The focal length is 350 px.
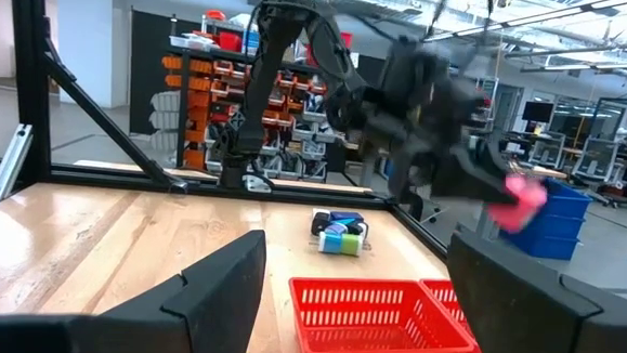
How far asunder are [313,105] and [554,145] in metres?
4.368

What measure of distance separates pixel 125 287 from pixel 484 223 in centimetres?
309.9

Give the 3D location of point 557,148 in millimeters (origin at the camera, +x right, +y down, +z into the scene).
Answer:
(3499, -396, 4942)

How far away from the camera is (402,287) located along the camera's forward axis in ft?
1.216

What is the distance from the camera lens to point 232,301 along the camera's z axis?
7.8 cm

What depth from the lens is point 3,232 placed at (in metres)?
0.471

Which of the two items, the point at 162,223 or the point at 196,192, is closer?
the point at 162,223

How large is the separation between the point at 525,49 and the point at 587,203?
9.592 ft

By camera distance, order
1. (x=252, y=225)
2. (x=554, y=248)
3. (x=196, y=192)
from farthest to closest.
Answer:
(x=554, y=248) > (x=196, y=192) > (x=252, y=225)

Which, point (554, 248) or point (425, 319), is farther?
point (554, 248)

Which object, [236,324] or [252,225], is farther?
[252,225]

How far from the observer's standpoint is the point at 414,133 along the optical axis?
1.236 feet

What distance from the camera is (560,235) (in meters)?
2.798

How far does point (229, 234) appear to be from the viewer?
1.863ft

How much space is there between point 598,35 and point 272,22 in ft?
18.780

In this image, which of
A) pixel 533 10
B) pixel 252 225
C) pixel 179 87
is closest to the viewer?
pixel 252 225

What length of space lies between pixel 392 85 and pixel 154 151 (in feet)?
8.849

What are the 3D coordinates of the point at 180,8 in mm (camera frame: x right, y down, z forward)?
(-1631, -2066, 4366)

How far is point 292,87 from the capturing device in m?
2.253

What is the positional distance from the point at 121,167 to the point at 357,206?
52.4 cm

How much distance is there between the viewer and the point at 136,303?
0.062 m

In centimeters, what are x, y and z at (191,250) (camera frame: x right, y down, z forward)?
(-17.3, 10.5, 49.9)

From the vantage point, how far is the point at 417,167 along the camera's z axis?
35.4cm
